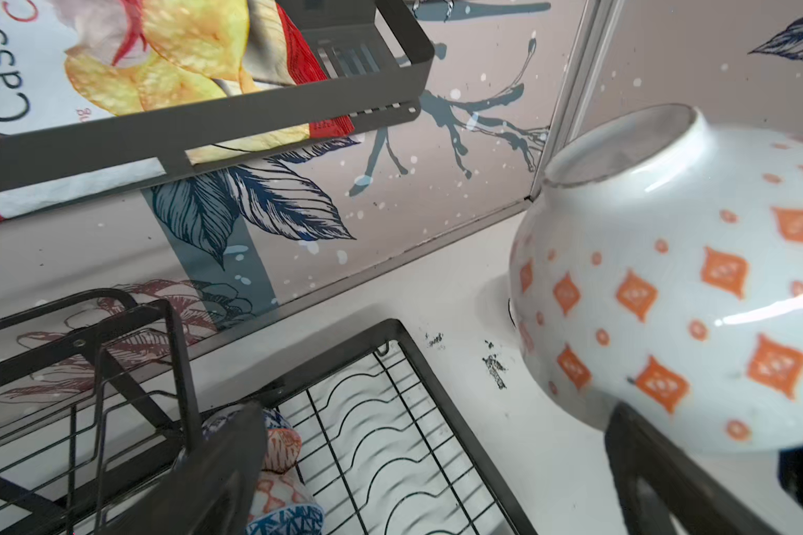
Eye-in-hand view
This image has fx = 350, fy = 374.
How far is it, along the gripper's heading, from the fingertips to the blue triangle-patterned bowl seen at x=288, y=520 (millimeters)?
About 95 mm along the axis.
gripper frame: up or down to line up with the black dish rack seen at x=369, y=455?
For pointing at the black dish rack seen at x=369, y=455, the required vertical shift in the end effector's frame is down.
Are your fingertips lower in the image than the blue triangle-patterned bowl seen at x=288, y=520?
No.
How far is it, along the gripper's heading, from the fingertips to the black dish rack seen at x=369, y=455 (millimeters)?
About 184 mm along the axis.
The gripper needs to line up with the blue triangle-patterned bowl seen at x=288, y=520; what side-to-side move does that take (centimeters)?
Approximately 11.8 cm to the left.
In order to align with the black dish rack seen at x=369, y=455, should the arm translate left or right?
For the black dish rack seen at x=369, y=455, it's left.
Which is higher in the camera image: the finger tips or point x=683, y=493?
In the camera image, the finger tips appear higher than point x=683, y=493.
